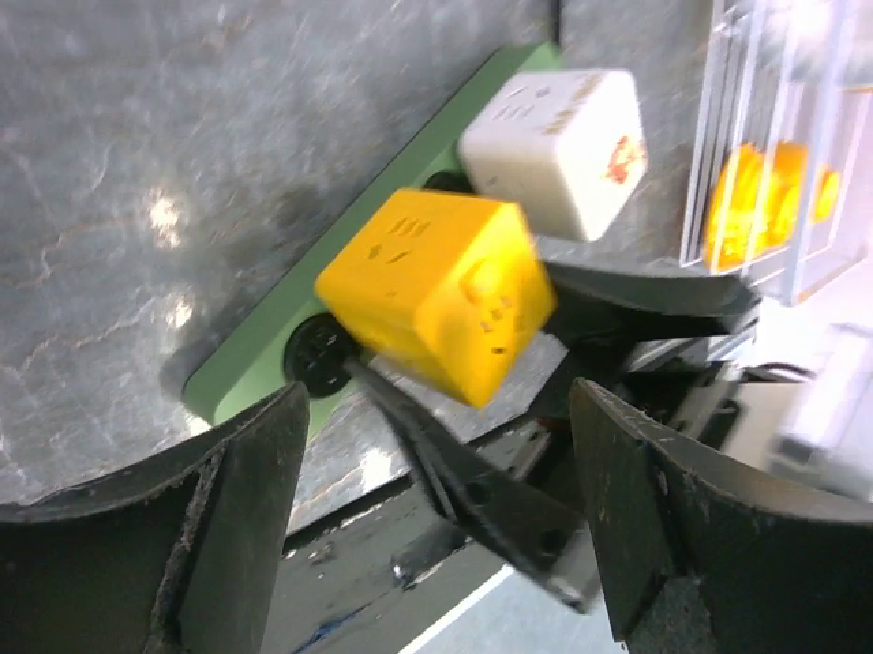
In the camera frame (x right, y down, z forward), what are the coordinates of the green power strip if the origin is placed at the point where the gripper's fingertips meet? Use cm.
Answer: (-7.5, -0.2, 5.5)
